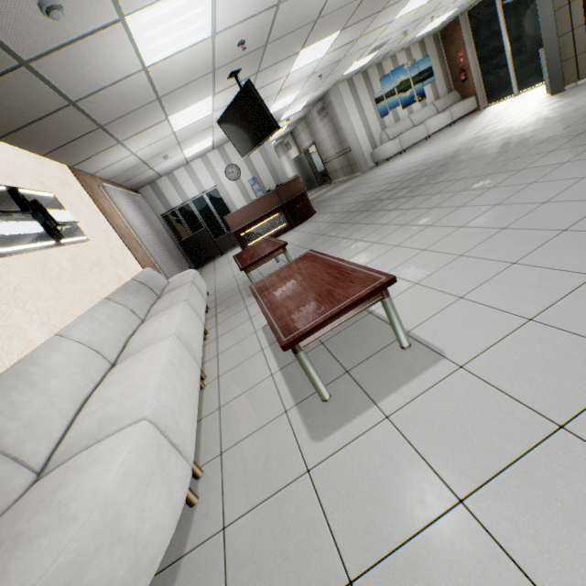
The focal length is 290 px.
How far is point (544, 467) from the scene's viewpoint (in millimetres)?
1075

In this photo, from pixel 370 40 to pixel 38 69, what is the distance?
8.07 m

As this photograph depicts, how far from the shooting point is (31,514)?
3.92 feet

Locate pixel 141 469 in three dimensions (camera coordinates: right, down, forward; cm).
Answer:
(-71, 82, 137)

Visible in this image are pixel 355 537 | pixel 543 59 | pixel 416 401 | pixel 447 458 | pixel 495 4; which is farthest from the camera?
pixel 495 4

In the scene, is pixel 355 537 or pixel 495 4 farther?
pixel 495 4

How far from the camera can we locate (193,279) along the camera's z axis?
205 inches

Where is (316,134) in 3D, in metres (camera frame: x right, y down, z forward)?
(1.11, -7.55, 13.93)

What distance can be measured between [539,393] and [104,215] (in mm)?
6669

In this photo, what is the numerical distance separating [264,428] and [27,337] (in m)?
2.05

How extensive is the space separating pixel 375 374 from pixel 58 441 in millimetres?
1947

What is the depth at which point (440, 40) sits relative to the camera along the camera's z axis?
37.9 ft

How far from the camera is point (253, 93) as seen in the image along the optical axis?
4816 millimetres

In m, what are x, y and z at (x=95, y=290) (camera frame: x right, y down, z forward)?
(-2.53, -0.03, 3.76)

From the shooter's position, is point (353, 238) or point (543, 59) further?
point (543, 59)

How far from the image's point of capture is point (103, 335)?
2832 mm

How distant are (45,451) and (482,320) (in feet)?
8.72

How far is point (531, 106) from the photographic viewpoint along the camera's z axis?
719 centimetres

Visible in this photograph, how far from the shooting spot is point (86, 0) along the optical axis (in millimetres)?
2443

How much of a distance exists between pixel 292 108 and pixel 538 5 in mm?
6889

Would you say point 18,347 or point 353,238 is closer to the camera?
point 18,347

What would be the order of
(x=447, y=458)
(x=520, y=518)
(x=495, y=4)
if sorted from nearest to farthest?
(x=520, y=518), (x=447, y=458), (x=495, y=4)

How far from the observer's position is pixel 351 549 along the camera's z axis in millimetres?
1141
